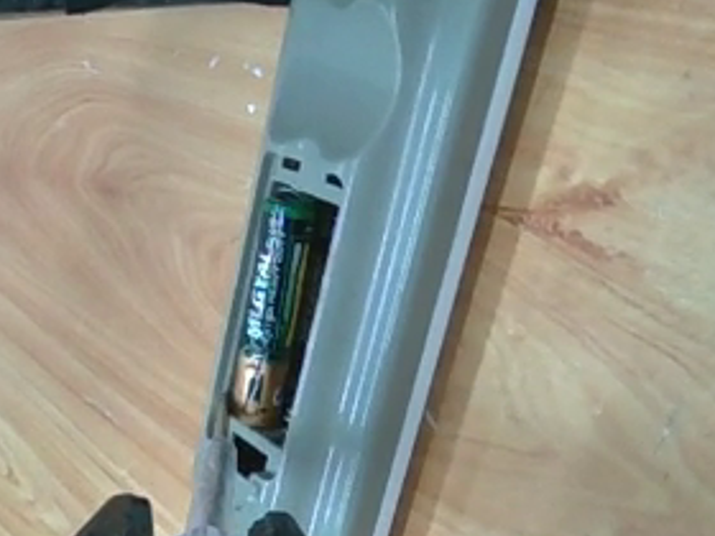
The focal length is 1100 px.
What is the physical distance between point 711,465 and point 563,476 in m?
0.025

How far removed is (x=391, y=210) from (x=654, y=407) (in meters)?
0.052

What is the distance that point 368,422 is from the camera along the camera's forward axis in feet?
0.624

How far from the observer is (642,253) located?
174 mm

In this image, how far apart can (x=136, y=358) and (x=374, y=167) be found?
0.108 metres

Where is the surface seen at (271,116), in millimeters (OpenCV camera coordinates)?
(-16, -27, 201)

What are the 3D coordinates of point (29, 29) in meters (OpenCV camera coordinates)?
(-0.093, -0.067, 0.311)

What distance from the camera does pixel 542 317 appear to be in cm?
18.6

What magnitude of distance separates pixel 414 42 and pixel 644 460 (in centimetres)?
7.5

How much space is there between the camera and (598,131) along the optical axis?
0.181 m

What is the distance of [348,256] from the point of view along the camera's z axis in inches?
7.38

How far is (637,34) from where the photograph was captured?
0.178m

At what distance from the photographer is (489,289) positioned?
0.635ft

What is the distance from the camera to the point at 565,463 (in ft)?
0.592

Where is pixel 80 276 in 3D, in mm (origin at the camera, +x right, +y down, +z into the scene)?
(-74, 3, 287)

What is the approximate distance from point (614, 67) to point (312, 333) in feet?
0.213

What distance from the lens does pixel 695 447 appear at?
166mm

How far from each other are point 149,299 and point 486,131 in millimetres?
113
